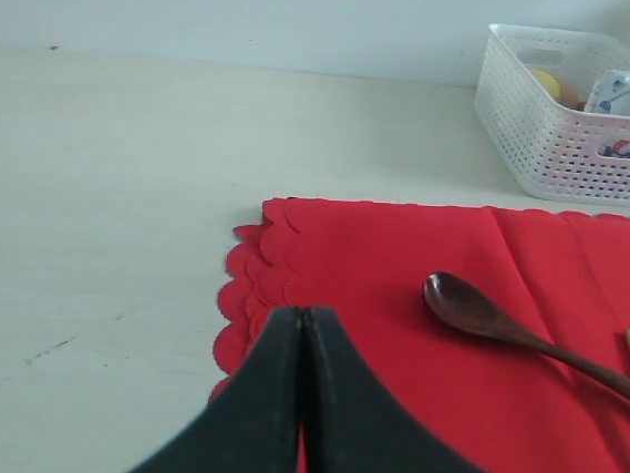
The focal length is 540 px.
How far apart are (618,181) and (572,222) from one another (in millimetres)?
66

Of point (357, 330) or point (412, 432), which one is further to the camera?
point (357, 330)

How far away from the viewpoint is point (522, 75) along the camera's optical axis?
0.503m

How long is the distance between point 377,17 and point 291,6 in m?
0.099

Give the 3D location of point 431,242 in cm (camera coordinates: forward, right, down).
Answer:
(41.2, 8.7, 0.4)

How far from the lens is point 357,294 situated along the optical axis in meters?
0.361

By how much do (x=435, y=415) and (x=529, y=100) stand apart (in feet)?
1.027

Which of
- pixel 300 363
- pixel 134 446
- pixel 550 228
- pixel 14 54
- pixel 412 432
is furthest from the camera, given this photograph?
pixel 14 54

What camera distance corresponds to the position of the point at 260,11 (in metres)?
0.611

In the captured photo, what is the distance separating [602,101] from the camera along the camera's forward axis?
476mm

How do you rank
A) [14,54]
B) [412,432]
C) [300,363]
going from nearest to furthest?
[412,432], [300,363], [14,54]

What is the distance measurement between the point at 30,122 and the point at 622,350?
0.505 metres

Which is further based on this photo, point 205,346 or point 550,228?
point 550,228

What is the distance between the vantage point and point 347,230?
0.409 meters

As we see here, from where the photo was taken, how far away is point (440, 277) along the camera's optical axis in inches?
14.39

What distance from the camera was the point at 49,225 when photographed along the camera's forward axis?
38.8 centimetres

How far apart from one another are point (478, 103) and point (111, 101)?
0.398 meters

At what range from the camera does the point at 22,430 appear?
0.890 feet

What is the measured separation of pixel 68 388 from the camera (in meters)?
0.291

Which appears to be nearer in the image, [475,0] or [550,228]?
[550,228]

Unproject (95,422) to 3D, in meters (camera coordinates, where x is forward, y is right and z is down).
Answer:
(0.279, -0.110, 0.093)

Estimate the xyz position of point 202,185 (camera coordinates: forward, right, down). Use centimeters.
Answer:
(44.8, -9.4, -4.2)

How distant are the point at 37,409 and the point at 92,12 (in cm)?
48.6
